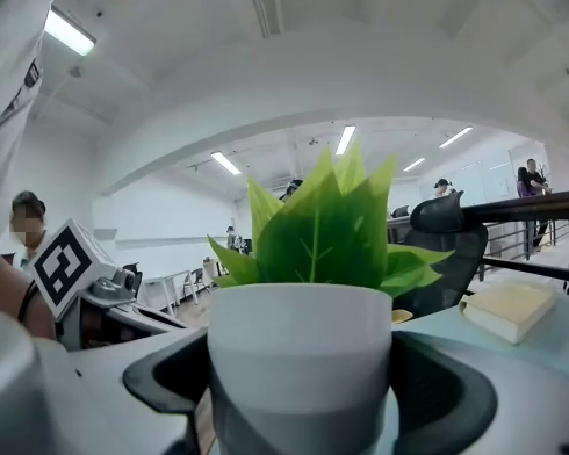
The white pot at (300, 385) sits 0.05 meters from the camera.
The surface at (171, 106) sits 1.69 meters from the camera.
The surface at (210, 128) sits 1.62 meters from the camera.
